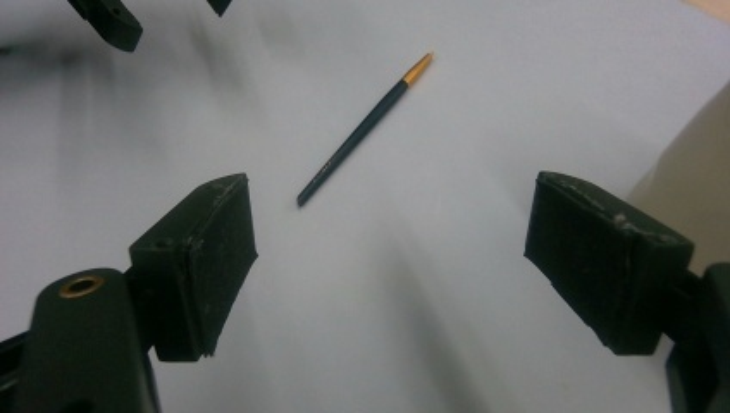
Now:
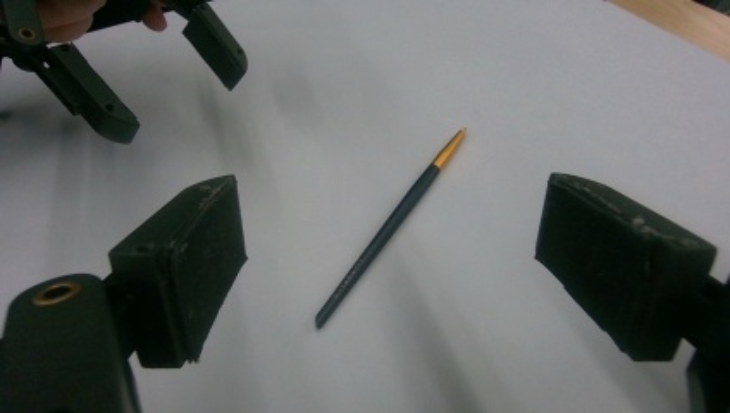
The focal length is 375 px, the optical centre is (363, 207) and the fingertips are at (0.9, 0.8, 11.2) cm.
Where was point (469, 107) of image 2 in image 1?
[436, 33]
